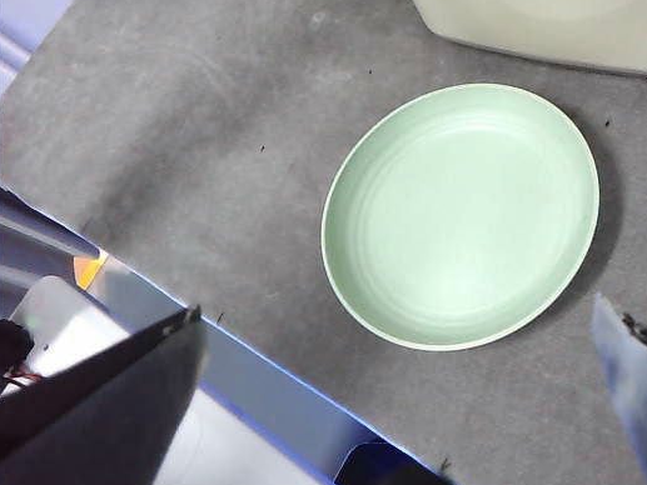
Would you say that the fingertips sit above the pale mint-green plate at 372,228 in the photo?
no
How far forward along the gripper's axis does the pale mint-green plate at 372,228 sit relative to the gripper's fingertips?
27.8 cm
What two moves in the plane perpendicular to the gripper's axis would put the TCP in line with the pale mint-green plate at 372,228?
2.4 cm to the left, then 9.3 cm down
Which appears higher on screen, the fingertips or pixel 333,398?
the fingertips
